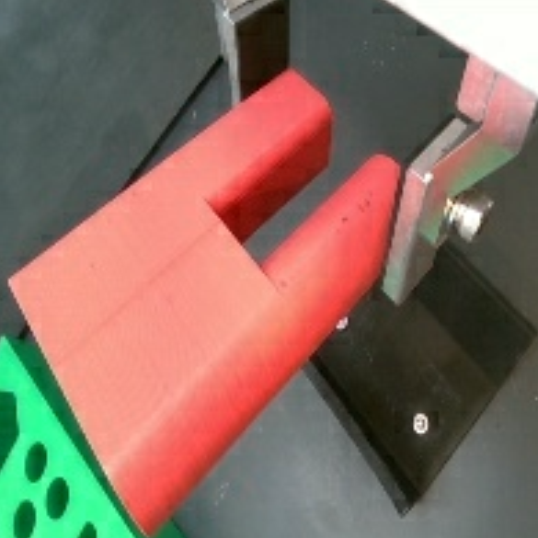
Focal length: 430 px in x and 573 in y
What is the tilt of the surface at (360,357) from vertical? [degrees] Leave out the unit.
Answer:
89
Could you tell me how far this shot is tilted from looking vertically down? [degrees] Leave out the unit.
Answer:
30
